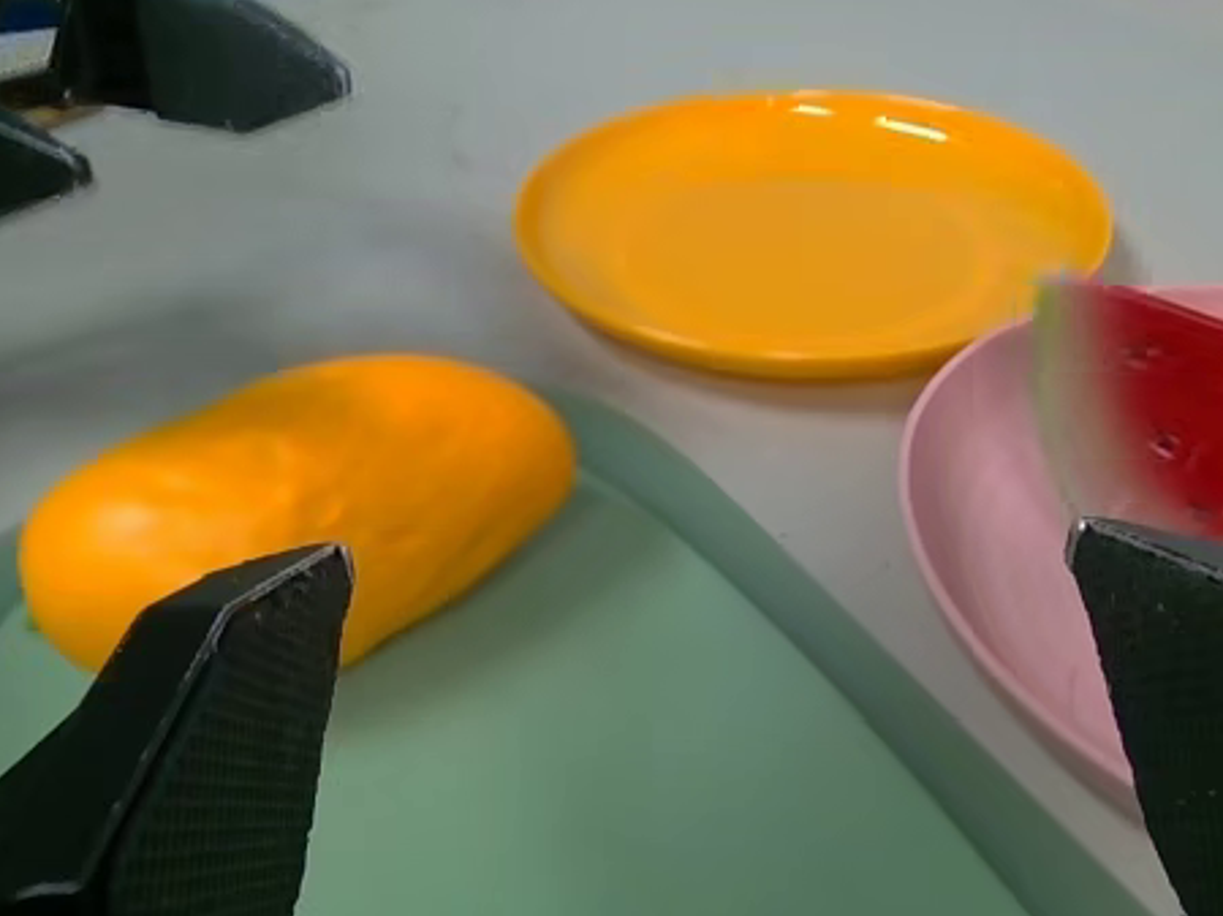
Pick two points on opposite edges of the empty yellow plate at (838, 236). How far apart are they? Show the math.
True span ≈ 18.9 cm
Opposite edges: (515, 236), (1112, 236)
Span in pixels = 1112 - 515 = 597 px
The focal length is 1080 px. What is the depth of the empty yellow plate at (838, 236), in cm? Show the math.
Depth = focal length · true span / span in pixels = 1080 · 18.9 / 597 = 34.2 cm
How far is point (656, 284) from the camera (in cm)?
35.0
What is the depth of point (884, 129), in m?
0.42
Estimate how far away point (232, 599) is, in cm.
7.9
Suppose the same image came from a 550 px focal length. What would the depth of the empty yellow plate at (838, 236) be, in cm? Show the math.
Depth = focal length · true span / span in pixels = 550 · 18.9 / 597 = 17.4 cm
